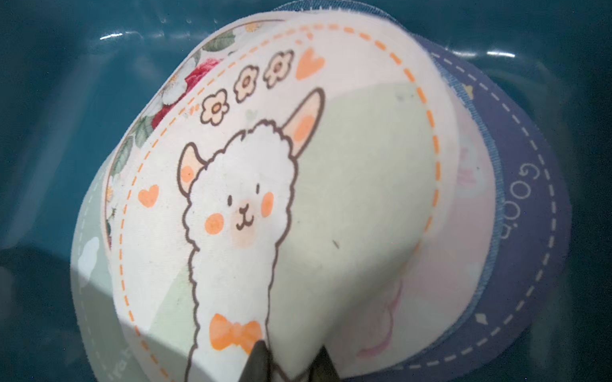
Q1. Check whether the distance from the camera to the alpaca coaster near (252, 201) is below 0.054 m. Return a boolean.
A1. False

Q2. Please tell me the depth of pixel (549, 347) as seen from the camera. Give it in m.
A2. Roughly 0.123 m from the viewpoint.

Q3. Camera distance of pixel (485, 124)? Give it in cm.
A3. About 13.9 cm from the camera.

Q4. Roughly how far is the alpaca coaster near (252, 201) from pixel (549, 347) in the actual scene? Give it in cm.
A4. I get 14.5 cm.

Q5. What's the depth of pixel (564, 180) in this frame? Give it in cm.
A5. 13.0 cm from the camera.

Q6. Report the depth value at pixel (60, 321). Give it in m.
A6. The camera is 0.150 m from pixel (60, 321).

